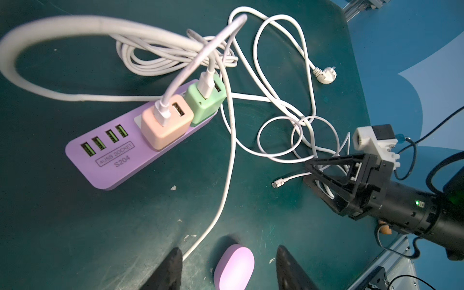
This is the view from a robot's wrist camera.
how far forward must the claw go to be level with the purple power strip located at (x=100, y=165)
[m] Use a full sentence. Only counting the approach direction, the purple power strip located at (x=100, y=165) is forward of the fingertip plane by 0.066 m.
Looking at this frame, how far are the fingertips from the peach charger located at (x=163, y=130) (m)? Use a full sentence. From the end effector fingertips to the peach charger located at (x=163, y=130) it is 0.096 m.
Advance the TCP 0.03 m along its approach direction: would it remain short of the purple case located at (x=235, y=269)? Answer yes or no. yes
teleop check: sideways distance from claw to the green charger located at (x=204, y=104) (m)? Use a full sentence. The lateral offset of the green charger located at (x=204, y=104) from the gripper fingertips is 0.023 m left.
